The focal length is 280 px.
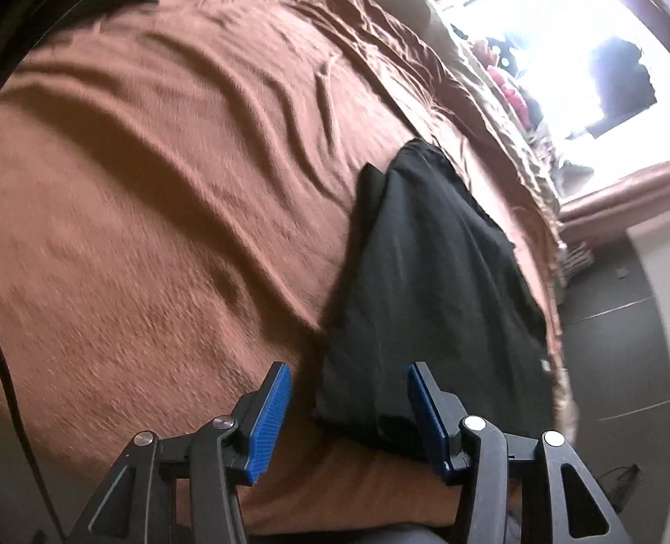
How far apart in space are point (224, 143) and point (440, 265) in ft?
0.574

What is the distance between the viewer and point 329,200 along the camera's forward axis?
198mm

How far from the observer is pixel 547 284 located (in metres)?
0.797

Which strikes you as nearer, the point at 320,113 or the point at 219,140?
the point at 219,140

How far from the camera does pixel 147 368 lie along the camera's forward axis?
0.088 meters

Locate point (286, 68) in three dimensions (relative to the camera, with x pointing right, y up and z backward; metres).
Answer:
(-0.051, 0.209, -0.232)

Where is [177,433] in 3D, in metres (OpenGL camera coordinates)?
(-0.064, -0.062, -0.086)

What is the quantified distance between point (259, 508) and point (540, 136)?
2015 mm

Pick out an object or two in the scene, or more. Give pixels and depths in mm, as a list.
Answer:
- brown bedspread (161, 205): 115 mm
- black garment (428, 288): 195 mm

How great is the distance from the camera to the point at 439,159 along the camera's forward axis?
12.00 inches

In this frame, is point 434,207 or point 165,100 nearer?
point 165,100

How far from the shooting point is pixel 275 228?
157 millimetres

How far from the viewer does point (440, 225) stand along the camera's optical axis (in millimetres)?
224

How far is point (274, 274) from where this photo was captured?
0.475 feet

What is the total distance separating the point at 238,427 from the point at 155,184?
0.117 meters

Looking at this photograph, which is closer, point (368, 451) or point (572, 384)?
point (368, 451)

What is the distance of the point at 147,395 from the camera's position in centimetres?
8.4

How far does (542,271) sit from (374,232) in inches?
35.71
